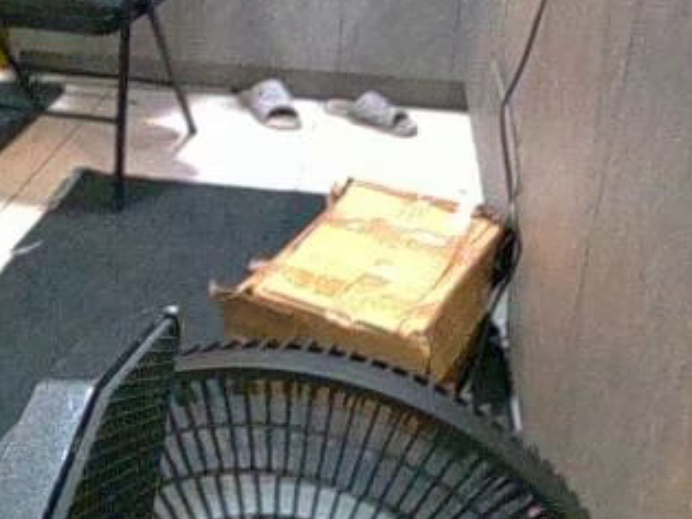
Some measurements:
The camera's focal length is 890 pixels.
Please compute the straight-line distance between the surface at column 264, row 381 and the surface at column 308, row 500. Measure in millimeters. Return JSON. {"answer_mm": 59}
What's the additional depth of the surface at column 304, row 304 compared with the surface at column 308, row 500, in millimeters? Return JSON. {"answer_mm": 767}
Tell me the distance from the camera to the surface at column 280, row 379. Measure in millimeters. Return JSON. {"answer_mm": 382}
